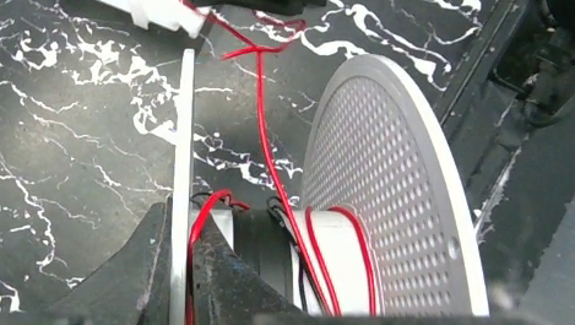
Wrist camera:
Need the closer of point (167, 184) and point (361, 253) to the camera. -> point (361, 253)
How far apart, point to point, are point (493, 277) and point (319, 167) in mm? -> 282 millimeters
Let me know the depth of point (229, 177). [mm] -> 452 millimeters
Is point (493, 277) less than 200 millimeters away from where the picture was taken? -> no
Work out which of point (275, 302) and point (319, 167) is closer to the camera. -> point (275, 302)
How far off is point (532, 98) from whoever took this picture in mm? -> 495 millimeters
How far does point (229, 177) sit from point (532, 98) in mm? -> 268 millimeters
